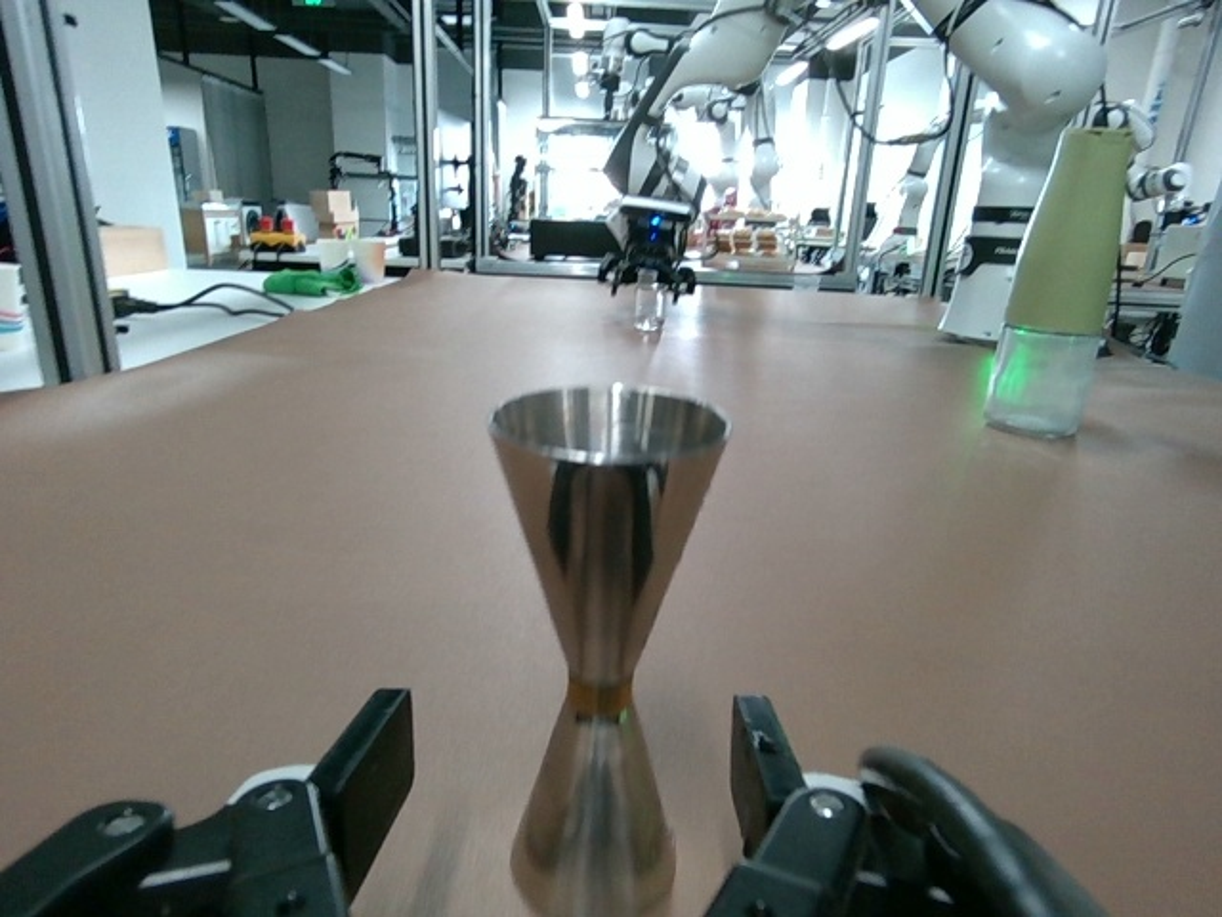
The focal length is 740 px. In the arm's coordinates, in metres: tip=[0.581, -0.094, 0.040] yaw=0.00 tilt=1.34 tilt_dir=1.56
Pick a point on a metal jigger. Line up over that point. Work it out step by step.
Metal jigger: pixel (608, 467)
Going straight down, the gripper lands at: (570, 746)
Error right in the image ≈ 0.007 m
Error up in the image ≈ -0.021 m, ignoring height (the point only appears above the landing spot because of the viewpoint)
Image right, in the arm's axes = (cos(yaw), sin(yaw)) = (cos(0.00), sin(0.00)) = (1.000, 0.000)
Image up, in the arm's axes = (-sin(yaw), cos(yaw)) = (0.000, 1.000)
Move = error right × image right + error up × image up = 0.007 × (1.000, 0.000) + (-0.021) × (0.000, 1.000) = (0.007, -0.021) m
Goal = tip + move = (0.581, -0.094) + (0.007, -0.021) = (0.588, -0.115) m
Length of the move = √(0.007² + (-0.021)²) = 0.022 m
Already lined up (within 0.02 m)? 0.022 ≥ 0.02, so no
